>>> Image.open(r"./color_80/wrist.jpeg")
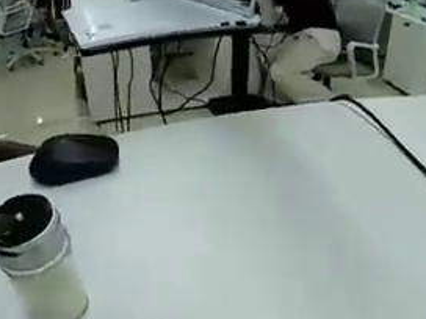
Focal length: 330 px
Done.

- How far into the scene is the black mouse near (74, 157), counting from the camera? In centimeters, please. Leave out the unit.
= 32.5
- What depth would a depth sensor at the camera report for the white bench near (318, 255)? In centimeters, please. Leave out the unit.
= 26.6
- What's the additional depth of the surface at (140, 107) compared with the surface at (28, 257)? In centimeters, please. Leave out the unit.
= 189.5
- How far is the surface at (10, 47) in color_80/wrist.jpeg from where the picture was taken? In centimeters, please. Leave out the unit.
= 348.9
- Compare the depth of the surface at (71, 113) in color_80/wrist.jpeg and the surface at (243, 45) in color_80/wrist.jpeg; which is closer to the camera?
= surface at (243, 45) in color_80/wrist.jpeg
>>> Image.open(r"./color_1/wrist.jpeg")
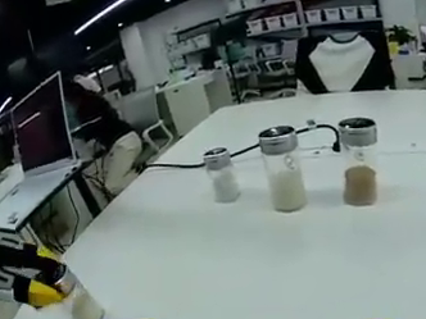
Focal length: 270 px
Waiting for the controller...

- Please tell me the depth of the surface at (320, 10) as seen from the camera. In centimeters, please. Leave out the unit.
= 409.6
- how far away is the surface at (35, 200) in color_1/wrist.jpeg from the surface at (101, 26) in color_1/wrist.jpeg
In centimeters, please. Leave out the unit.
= 630.4
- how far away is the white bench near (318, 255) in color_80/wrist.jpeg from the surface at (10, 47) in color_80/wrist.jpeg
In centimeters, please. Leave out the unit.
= 444.1
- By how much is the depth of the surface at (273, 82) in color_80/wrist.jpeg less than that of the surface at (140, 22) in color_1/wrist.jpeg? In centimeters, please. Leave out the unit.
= 369.4
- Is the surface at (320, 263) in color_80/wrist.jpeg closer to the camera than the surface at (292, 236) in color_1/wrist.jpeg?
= yes
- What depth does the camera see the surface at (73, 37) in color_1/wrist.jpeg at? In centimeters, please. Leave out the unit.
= 175.7
